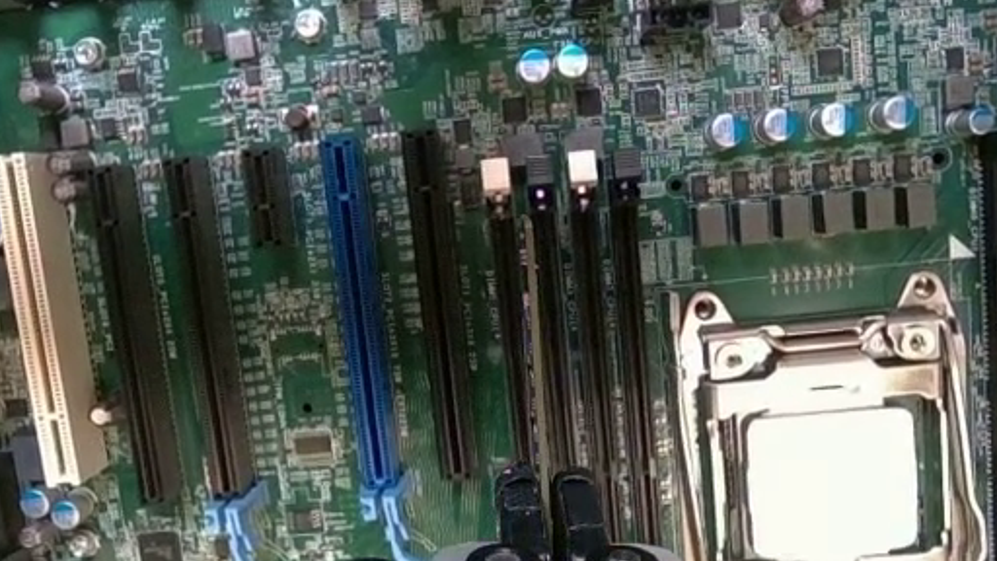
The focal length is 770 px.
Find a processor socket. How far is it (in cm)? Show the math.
Location: (828, 466)
Edge pixels: (683, 462), (969, 447)
Apparent size = √((969 − 683)² + (462 − 447)²) = 286 px
True size ≈ 7.3 cm
Depth = focal length × true size / apparent size = 770 × 7.3 / 286 = 19.7 cm
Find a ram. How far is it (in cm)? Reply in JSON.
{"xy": [538, 369], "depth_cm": 19.8}
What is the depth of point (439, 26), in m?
0.192
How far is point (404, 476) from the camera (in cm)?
20.2
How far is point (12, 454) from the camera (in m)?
0.207
